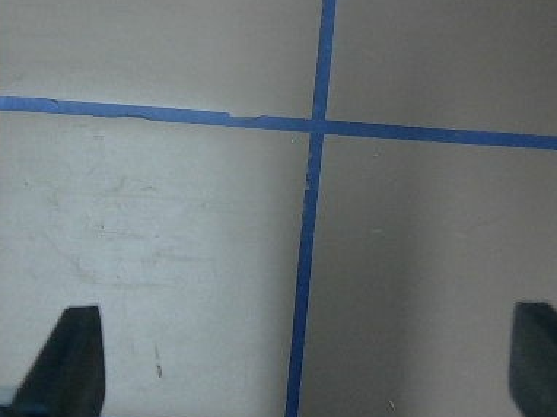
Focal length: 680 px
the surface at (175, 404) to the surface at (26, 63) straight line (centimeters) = 27.7
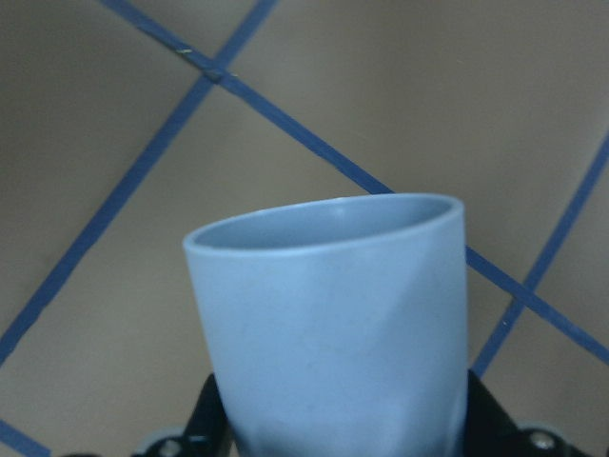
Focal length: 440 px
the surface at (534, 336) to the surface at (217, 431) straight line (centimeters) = 25.2
